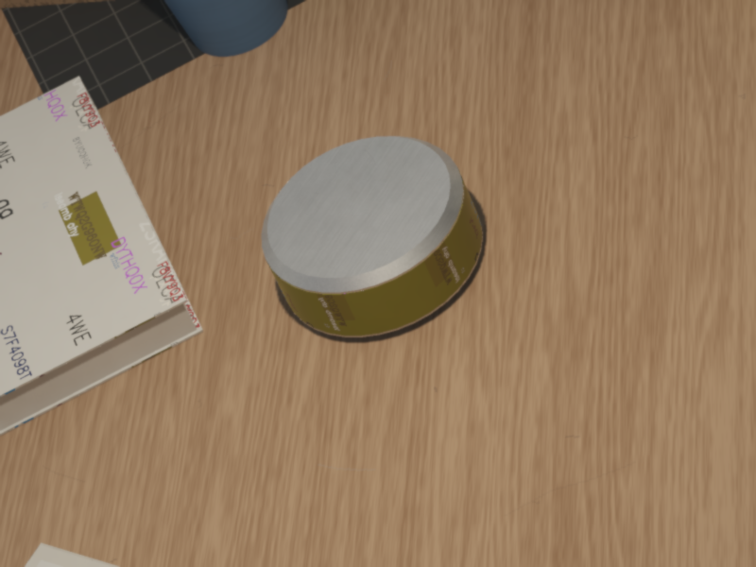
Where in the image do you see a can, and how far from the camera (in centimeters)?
(372, 236), 113.6 centimeters

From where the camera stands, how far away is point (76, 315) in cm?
118.4

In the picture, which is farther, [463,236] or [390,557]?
[463,236]

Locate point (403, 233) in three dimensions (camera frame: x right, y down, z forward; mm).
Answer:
(10, -19, 1131)

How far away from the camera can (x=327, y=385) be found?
1139mm

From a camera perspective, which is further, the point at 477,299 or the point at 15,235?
the point at 15,235

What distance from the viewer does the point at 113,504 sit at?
3.715ft

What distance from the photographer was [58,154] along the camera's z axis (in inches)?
49.51

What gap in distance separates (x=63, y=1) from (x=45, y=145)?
122 millimetres

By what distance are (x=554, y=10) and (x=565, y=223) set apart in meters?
0.130

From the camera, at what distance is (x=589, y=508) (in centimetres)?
105.4

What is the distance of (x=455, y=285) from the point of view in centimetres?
114.3

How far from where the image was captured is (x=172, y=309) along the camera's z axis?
1.171 metres

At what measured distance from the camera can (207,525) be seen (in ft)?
3.637

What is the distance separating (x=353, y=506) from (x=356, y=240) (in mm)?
111

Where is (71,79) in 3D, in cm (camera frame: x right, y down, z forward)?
(-14.0, -9.3, 132.3)

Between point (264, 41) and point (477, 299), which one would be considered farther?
point (264, 41)

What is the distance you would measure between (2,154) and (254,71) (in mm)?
118
